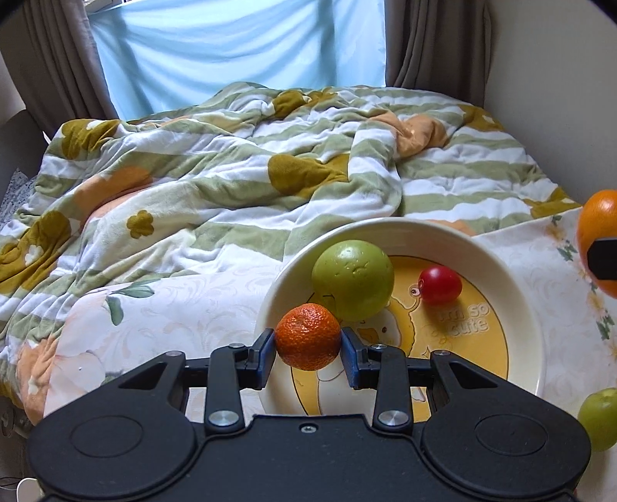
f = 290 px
From the lens, point x=369, y=269 is about 17.3 centimeters away.
Of point x=211, y=262 and point x=321, y=60, the more distant from the viewpoint is point x=321, y=60.
Comparing point x=192, y=262 and point x=105, y=123, the smaller distance from the camera belongs to point x=192, y=262.
Point x=152, y=109 is more remote from the camera than point x=180, y=122 by 42.9 centimeters.
Going straight from point x=321, y=60 to point x=211, y=262 covers 110.4 centimeters.
